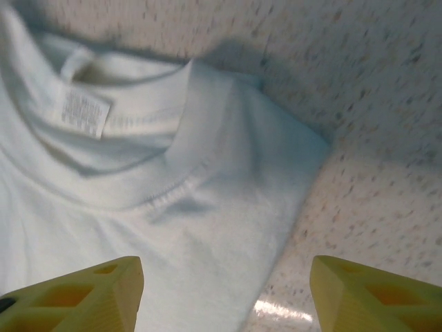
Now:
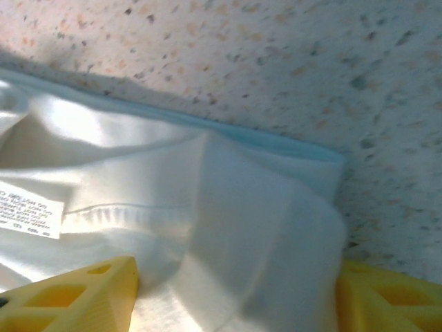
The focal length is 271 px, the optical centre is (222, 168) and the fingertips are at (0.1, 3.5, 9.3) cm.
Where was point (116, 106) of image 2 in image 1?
[145, 59]
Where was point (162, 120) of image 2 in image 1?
[168, 63]
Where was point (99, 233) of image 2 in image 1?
[123, 134]
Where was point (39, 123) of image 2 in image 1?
[101, 69]
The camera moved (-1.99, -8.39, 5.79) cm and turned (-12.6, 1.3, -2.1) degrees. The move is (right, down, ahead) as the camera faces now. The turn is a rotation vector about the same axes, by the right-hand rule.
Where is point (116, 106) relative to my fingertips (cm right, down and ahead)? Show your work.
Match in image 1: (145, 59)
Lens distortion: small
Without the rotation = (145, 59) rotated by (12.6, -1.3, 2.1) degrees = (134, -23)
Shift in y = -23 - 106 = -129 px
Pixels from centre = -23 - 168 = -191 px
Depth = (focal length · move down - pixels from centre · move ahead) / shift = (271 · (-8.39) - (-191) · 5.79) / (-129) = (-2273.69 - (-1105.89)) / (-129) = -1167.8 / (-129) = 9.1 cm
Right of the camera = (x - centre x) · depth / focal length = (116 - 222) · 9.1 / 271 = -3.6 cm
Down from the camera = (y - centre y) · depth / focal length = (106 - 168) · 9.1 / 271 = -2.1 cm
Offset = (right, down, depth) - fingertips = (-3.6, -2.1, 9.1) - (0.1, 3.5, 9.3) = (-3.7, -5.6, -0.2) cm
Between the fingers? no
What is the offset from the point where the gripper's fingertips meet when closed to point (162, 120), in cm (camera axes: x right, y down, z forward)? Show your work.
Match in image 1: (168, 63)
Lens distortion: small
Without the rotation = (168, 63) rotated by (12.6, -1.3, 2.1) degrees = (160, -16)
Shift in y = -16 - 120 = -136 px
Pixels from centre = -16 - 168 = -184 px
Depth = (focal length · move down - pixels from centre · move ahead) / shift = (271 · (-8.39) - (-184) · 5.79) / (-136) = (-2273.69 - (-1065.36)) / (-136) = -1208.33 / (-136) = 8.9 cm
Right of the camera = (x - centre x) · depth / focal length = (162 - 222) · 8.9 / 271 = -2.0 cm
Down from the camera = (y - centre y) · depth / focal length = (120 - 168) · 8.9 / 271 = -1.6 cm
Offset = (right, down, depth) - fingertips = (-2.0, -1.6, 8.9) - (0.1, 3.5, 9.3) = (-2.1, -5.1, -0.4) cm
Between the fingers? no
